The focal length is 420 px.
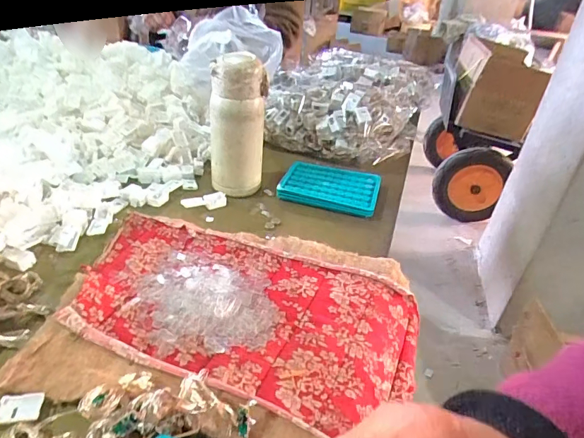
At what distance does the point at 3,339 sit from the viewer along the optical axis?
344 mm

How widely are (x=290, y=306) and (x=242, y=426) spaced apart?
130 millimetres

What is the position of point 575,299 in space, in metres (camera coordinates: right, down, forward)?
(0.772, 0.220, 1.153)

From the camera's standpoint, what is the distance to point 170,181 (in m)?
0.576

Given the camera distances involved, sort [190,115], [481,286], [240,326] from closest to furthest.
[240,326] → [190,115] → [481,286]

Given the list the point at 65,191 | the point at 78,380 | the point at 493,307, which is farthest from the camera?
the point at 493,307

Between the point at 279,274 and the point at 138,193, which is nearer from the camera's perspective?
the point at 279,274

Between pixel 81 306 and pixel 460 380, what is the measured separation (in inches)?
43.27

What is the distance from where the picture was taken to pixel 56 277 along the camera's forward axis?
1.388 ft

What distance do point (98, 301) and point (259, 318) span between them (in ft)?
0.474

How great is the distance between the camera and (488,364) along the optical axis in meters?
1.229

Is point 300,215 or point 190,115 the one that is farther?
point 190,115

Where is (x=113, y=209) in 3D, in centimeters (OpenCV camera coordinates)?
(-21.5, -1.1, 51.1)

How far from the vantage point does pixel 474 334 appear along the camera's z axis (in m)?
1.318

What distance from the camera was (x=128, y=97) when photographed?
642mm

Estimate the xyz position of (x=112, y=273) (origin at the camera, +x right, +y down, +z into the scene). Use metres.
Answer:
(-0.177, 0.054, 0.416)

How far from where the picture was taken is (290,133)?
677 mm

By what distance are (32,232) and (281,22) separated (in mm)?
1065

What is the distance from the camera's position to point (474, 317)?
1376 millimetres

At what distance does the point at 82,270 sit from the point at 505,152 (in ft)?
5.755

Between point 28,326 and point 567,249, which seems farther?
point 567,249

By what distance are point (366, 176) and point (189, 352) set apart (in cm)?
35.8

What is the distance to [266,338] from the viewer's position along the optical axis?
368mm
